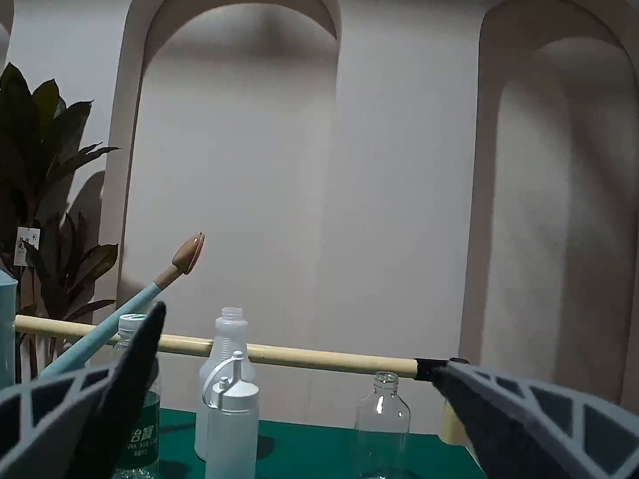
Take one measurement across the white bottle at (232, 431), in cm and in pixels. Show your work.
Real span: about 5.0 cm
Opposite edges: (207, 432), (258, 430)
Span in the image = sqrt((258 - 207)^2 + (432 - 430)^2) = 51 px
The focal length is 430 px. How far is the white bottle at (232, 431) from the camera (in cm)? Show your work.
Distance from the camera = focal length * real span / span in the image = 430 * 5.0 / 51 = 42.2 cm
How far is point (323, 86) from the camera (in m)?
1.669
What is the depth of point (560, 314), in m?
1.626
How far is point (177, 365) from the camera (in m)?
1.641
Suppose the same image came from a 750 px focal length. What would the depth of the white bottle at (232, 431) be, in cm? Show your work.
Distance from the camera = focal length * real span / span in the image = 750 * 5.0 / 51 = 73.5 cm
